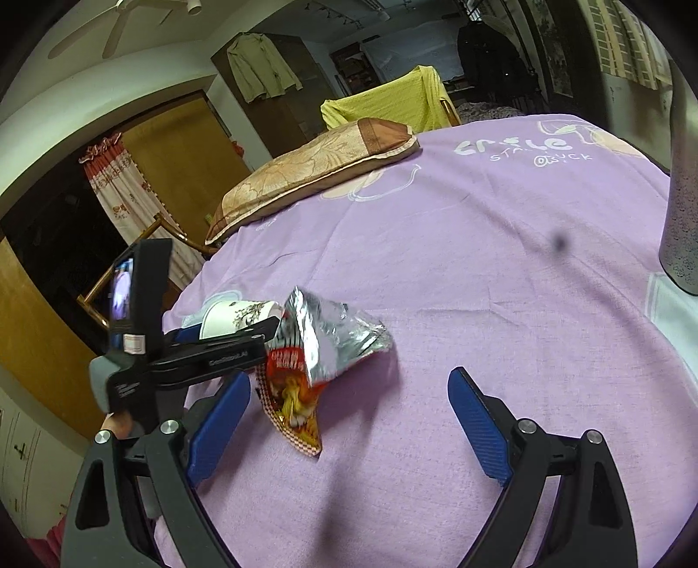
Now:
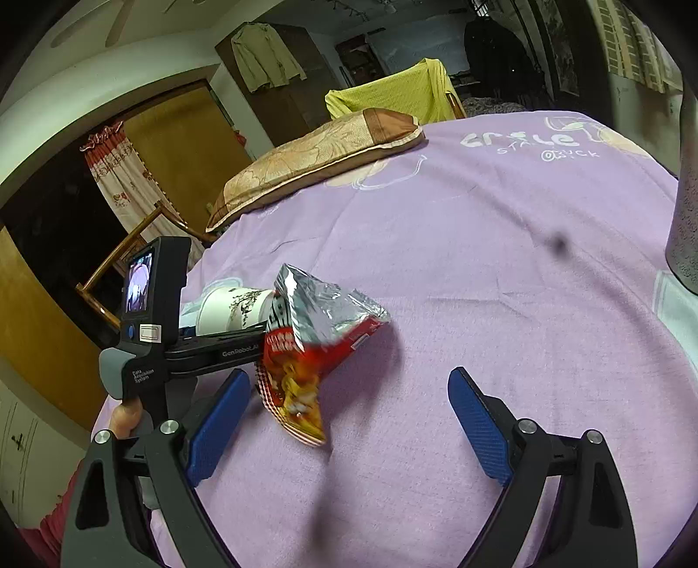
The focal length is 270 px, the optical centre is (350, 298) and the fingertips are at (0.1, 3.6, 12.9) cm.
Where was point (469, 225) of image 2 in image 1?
[461, 235]
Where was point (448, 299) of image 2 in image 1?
[440, 309]
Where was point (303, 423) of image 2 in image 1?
[303, 433]
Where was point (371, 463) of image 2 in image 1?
[366, 470]
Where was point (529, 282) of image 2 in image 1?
[520, 290]
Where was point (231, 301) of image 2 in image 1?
[235, 316]
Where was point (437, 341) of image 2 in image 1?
[430, 351]
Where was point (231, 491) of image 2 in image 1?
[233, 498]
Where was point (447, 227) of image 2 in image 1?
[440, 237]
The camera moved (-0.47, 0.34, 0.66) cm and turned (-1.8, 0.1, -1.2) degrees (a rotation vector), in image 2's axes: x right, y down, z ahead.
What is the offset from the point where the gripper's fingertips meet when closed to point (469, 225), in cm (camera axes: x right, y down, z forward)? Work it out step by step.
Match in image 1: (461, 235)
Lens distortion: small
Corrected for the turn = (461, 235) rotated by (1.8, -0.1, 1.2) degrees = (463, 228)
Shift in x = 463 − 469 = -6 px, too small to triangulate
Depth ≈ 24.5 cm
Right of the camera ≈ 11.9 cm
Down from the camera ≈ -7.3 cm
From the fingertips = (right, down, depth) − fingertips = (11.9, -7.3, 24.5) − (0.1, 3.6, 12.9) = (11.8, -10.9, 11.6) cm
If I closed now, would that point be between the fingertips? no
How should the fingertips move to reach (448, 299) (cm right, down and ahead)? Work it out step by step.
Match in image 1: (440, 309)
Lens distortion: small
Corrected for the turn = (440, 309) rotated by (1.8, -0.1, 1.2) degrees = (439, 302)
Shift in x = 439 − 448 = -9 px, too small to triangulate
Depth ≈ 19.6 cm
Right of the camera ≈ 7.4 cm
Down from the camera ≈ 0.0 cm
From the fingertips = (right, down, depth) − fingertips = (7.4, 0.0, 19.6) − (0.1, 3.6, 12.9) = (7.3, -3.6, 6.7) cm
If I closed now, would that point be between the fingertips? no
